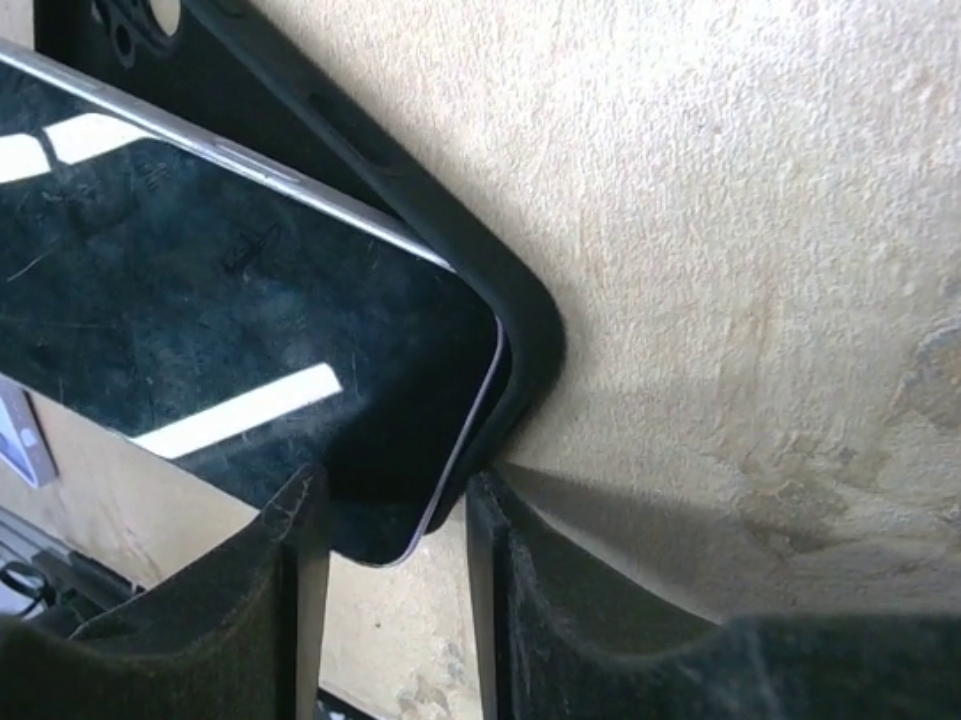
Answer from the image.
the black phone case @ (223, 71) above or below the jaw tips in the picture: Above.
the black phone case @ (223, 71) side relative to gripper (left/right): Left.
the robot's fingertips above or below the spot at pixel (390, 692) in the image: Above.
